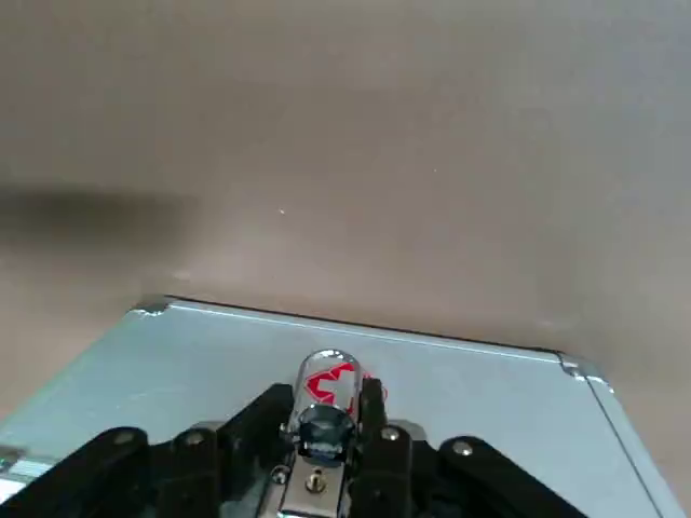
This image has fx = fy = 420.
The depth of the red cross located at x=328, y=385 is 16.2 centimeters.
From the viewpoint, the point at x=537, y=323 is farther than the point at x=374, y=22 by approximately 4.5 centimeters.
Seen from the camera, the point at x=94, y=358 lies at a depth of 17.9 centimeters.
